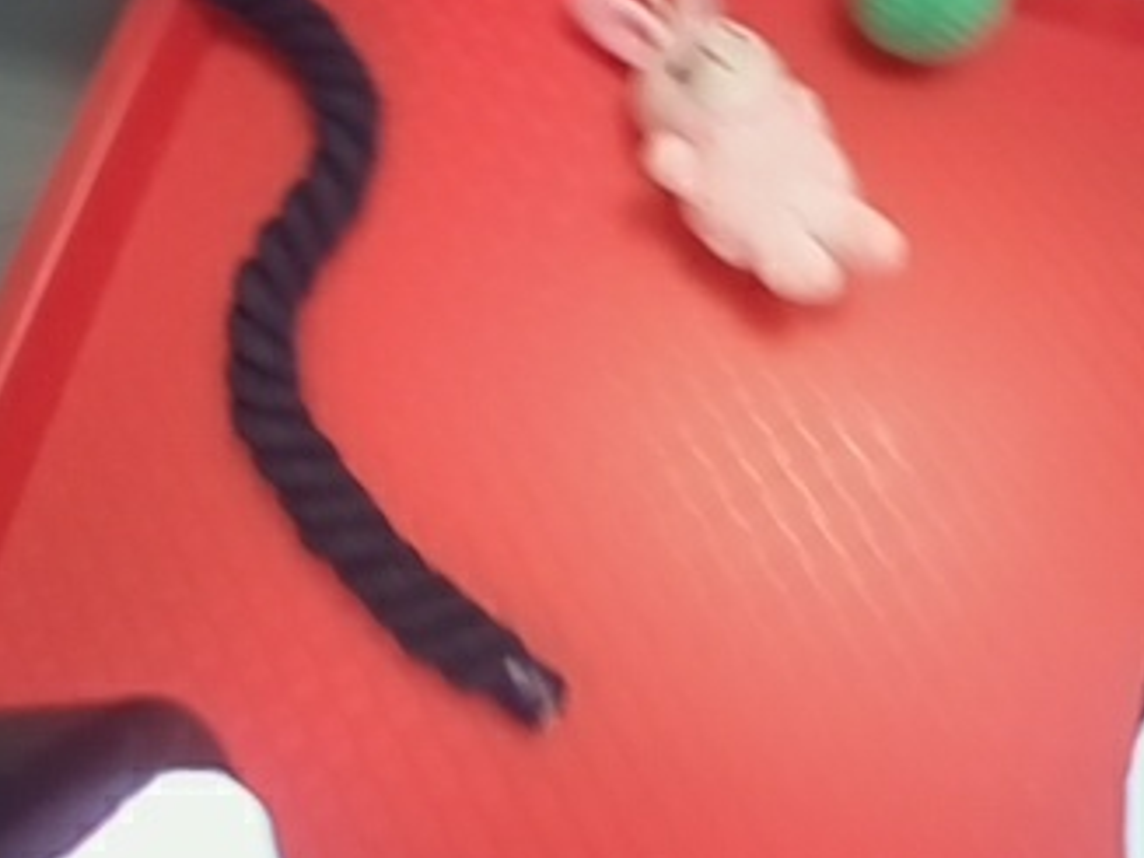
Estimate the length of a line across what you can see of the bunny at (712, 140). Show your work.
Real size ≈ 4.1 cm
Edges: (654, 177), (799, 85)
Size in the image = √((799 − 654)² + (177 − 85)²) = 172 px
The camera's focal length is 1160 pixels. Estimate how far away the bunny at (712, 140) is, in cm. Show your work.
Distance from the camera = focal length × real size ÷ size in the image = 1160 × 4.1 ÷ 172 = 27.7 cm
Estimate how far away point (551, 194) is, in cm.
28.4
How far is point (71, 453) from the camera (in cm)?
25.6
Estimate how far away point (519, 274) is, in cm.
27.8
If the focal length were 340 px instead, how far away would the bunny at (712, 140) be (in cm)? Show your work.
Distance from the camera = focal length × real size ÷ size in the image = 340 × 4.1 ÷ 172 = 8.1 cm
